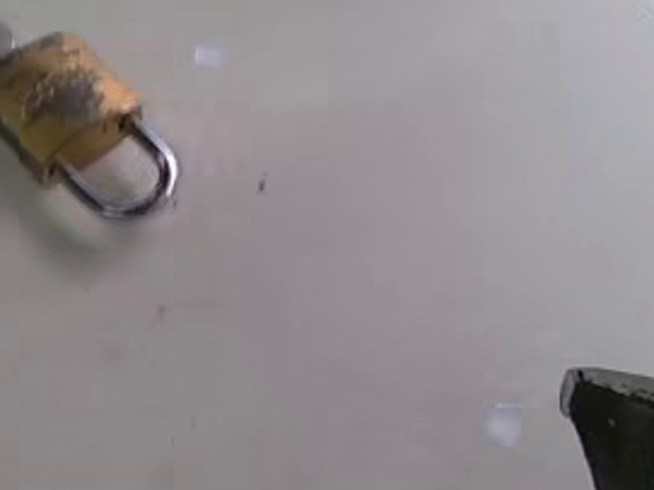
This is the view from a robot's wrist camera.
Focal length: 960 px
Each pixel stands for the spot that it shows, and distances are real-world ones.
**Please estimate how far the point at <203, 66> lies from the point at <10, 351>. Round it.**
7 centimeters.

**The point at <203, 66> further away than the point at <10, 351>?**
Yes.

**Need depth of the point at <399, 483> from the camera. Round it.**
15 centimeters.

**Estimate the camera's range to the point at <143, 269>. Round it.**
17 centimeters.

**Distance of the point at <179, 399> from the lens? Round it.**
15 centimeters.

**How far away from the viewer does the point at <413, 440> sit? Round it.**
16 centimeters.

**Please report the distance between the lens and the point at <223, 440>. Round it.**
15 centimeters.

